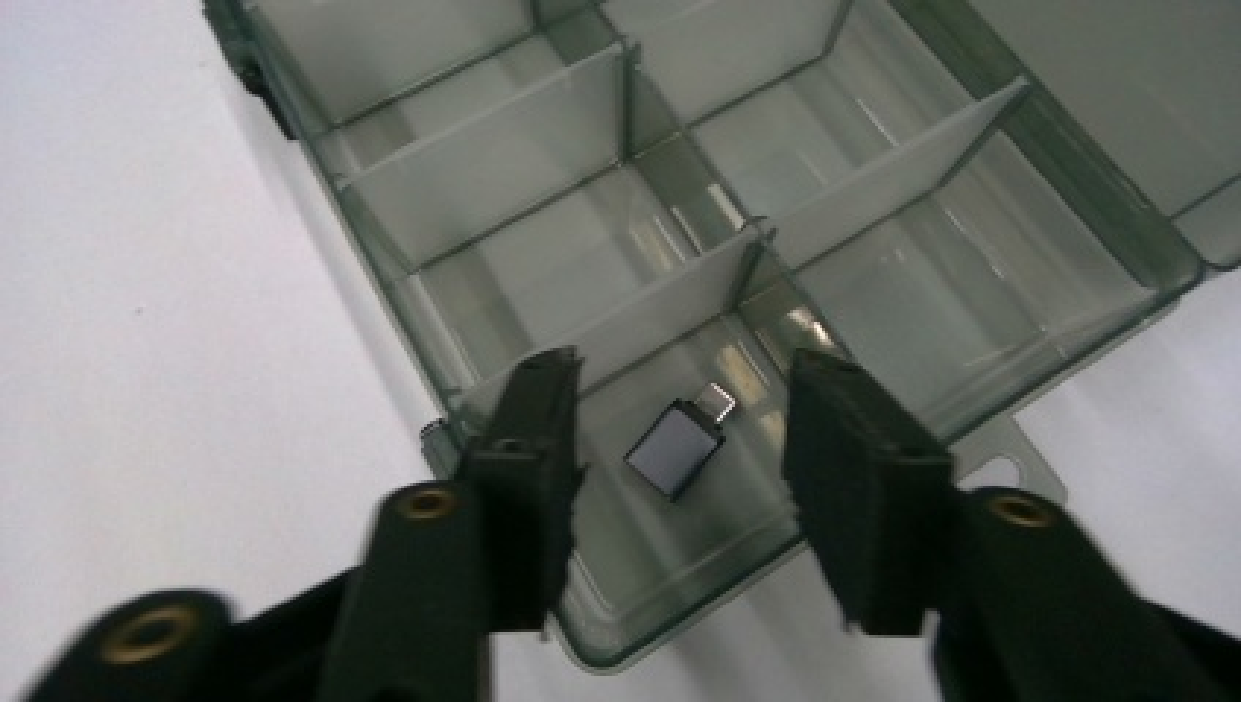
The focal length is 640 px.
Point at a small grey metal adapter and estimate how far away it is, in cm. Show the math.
Pixel: (674, 440)
Edge pixels: (649, 480), (721, 392)
Size in the image = √((721 − 649)² + (480 − 392)²) = 114 px
Real size ≈ 2.7 cm
Distance = focal length × real size / size in the image = 640 × 2.7 / 114 = 15.2 cm
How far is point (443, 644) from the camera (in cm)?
4.8
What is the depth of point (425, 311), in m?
0.157
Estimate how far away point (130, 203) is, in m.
0.167
